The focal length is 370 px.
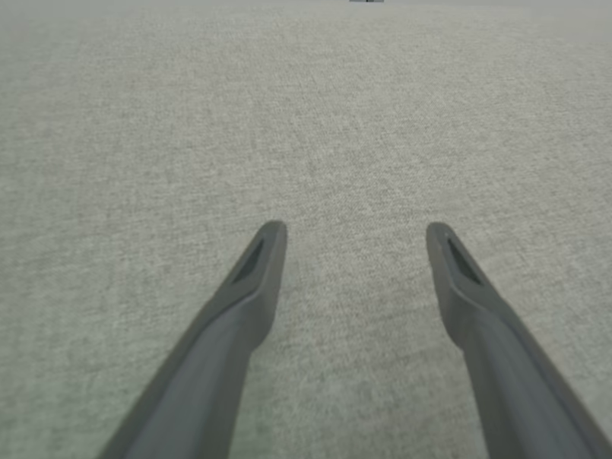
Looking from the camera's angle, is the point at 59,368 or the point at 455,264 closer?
the point at 455,264

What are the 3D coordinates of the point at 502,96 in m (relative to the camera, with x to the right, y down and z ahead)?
(0.107, -0.073, 0.186)

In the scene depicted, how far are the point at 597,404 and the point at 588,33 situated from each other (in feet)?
0.983

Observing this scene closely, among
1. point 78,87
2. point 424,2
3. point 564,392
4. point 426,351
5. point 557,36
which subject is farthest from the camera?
point 424,2

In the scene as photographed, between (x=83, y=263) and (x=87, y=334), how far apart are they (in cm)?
2.4

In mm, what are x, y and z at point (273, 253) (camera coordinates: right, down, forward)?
(-8, 6, 95)

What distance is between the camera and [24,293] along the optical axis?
119 millimetres

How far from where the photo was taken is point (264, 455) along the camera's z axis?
93 mm

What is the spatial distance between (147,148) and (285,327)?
0.095 metres

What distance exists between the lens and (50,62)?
206 millimetres

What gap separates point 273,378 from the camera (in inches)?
4.03

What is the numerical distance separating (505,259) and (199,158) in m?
0.121

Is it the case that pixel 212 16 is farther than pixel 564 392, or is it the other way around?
pixel 212 16

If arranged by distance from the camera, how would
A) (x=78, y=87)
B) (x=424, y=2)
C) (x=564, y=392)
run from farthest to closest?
(x=424, y=2)
(x=78, y=87)
(x=564, y=392)

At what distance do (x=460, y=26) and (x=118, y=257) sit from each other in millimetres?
261

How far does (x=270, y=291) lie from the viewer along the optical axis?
0.291 ft

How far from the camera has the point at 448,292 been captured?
0.080 metres

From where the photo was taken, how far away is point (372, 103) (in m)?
0.179

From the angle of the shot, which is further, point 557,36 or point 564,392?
point 557,36

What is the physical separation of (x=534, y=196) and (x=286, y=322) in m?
0.109

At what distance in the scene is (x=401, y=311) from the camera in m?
0.112

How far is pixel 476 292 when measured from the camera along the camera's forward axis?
7.5cm

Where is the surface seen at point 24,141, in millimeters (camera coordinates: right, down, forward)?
(-110, -35, 161)
